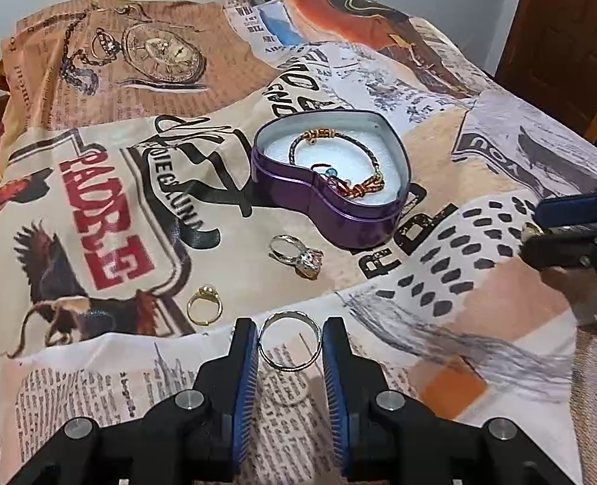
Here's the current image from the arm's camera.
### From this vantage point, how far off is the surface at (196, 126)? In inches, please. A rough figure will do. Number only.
13

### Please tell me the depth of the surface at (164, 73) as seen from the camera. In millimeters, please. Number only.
433

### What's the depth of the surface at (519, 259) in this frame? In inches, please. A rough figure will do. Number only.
7

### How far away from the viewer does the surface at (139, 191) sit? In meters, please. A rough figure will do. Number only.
0.22

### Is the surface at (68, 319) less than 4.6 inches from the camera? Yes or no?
no

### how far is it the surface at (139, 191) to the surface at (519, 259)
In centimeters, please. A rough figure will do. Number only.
23

